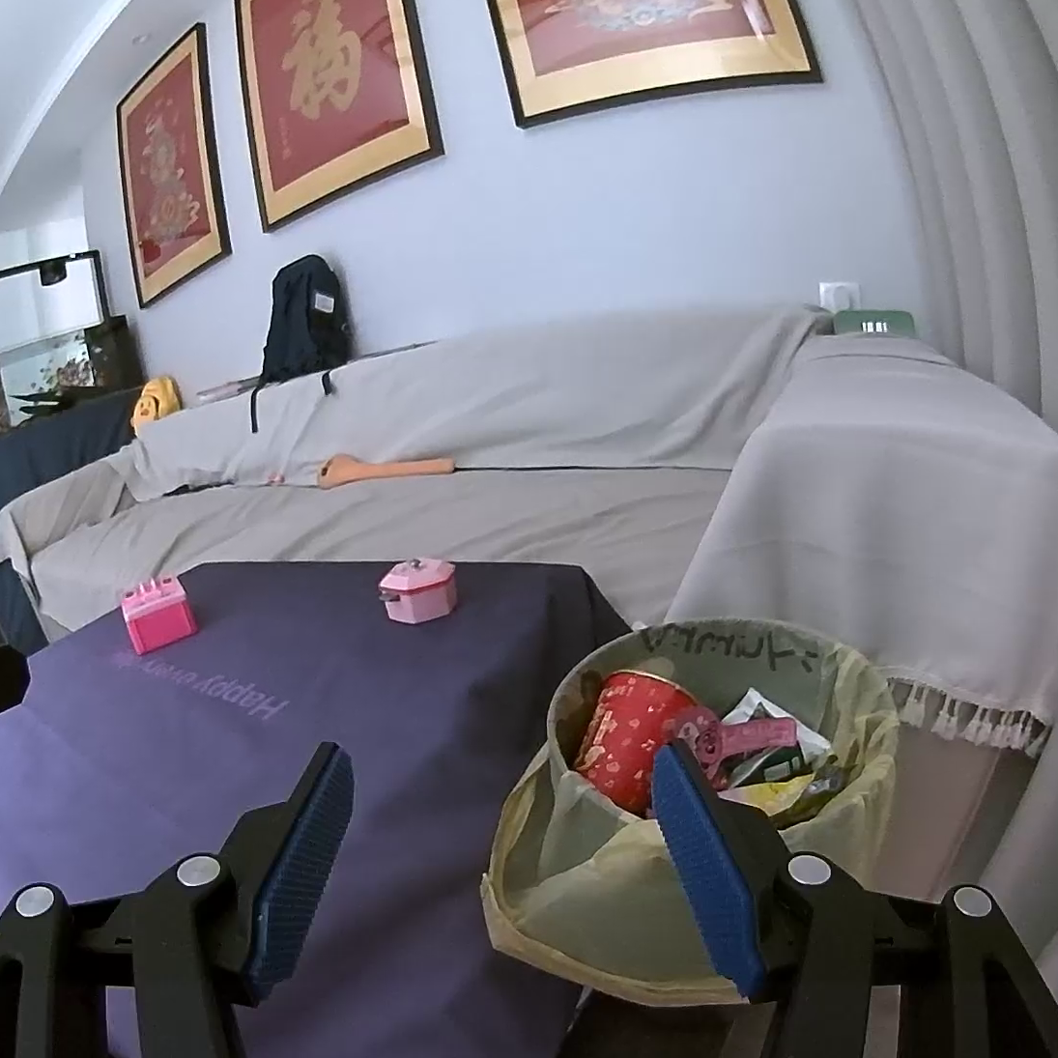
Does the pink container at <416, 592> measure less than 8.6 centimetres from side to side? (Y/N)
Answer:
Y.
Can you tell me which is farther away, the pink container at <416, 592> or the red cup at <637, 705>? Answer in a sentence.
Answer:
Ranking the pink container at <416, 592> and the red cup at <637, 705> by depth, the farther comes out as the pink container.
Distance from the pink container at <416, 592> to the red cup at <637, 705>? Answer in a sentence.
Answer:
A straight line from the red cup at <637, 705> to the pink container at <416, 592> would be 0.220 metres long.
